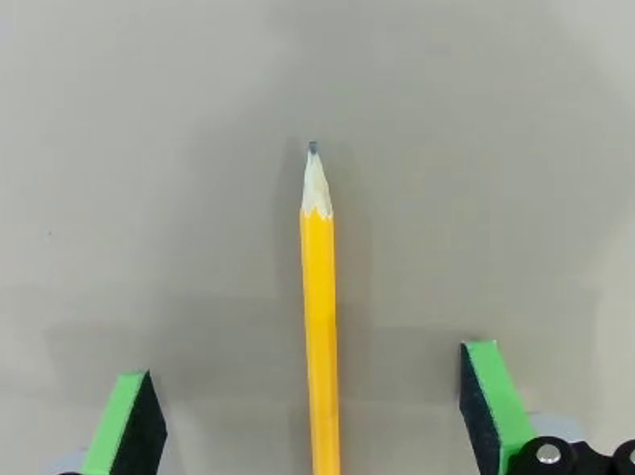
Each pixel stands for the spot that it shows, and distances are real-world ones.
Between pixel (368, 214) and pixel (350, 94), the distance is 29 mm.
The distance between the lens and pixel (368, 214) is 138 mm.
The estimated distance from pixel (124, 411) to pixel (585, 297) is 119 mm.
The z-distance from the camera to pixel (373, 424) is 161 mm.
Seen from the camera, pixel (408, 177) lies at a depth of 134 mm.
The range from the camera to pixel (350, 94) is 128 mm.
